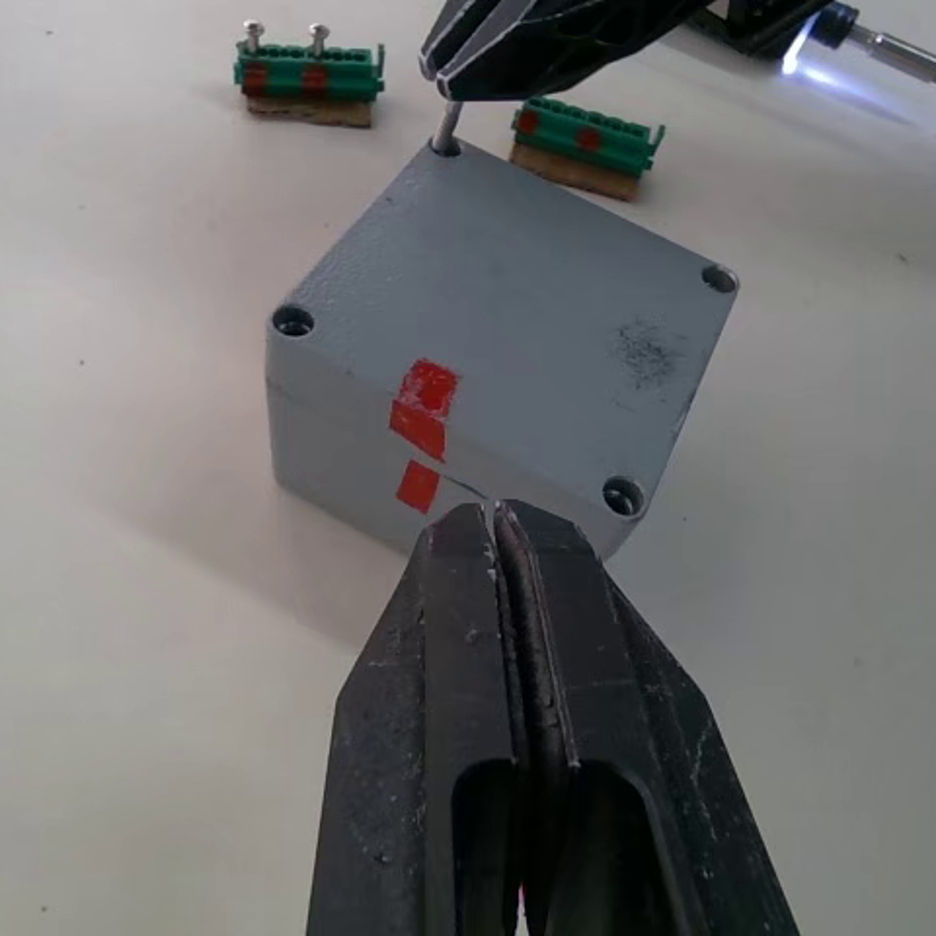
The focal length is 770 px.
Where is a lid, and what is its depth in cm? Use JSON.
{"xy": [535, 322], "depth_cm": 15.2}
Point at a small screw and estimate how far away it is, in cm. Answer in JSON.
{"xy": [451, 127], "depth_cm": 17.1}
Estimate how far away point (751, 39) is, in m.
0.309
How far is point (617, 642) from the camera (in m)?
0.067
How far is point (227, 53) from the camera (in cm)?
26.6
